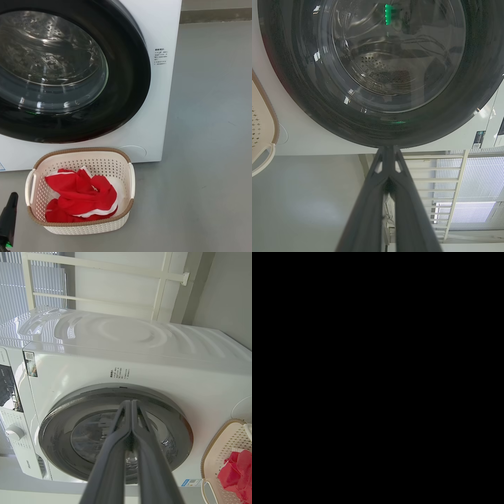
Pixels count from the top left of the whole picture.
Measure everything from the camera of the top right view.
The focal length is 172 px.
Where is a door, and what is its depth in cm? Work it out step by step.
Location: (304, 87)
Opposite edges: (277, 73), (503, 73)
Span in pixels = 503 - 277 = 226 px
Actual span ≈ 46.9 cm
Depth = focal length * actual span / span in pixels = 172 * 46.9 / 226 = 35.7 cm
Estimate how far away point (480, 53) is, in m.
0.333
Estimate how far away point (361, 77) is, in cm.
43.3
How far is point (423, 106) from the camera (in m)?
0.423
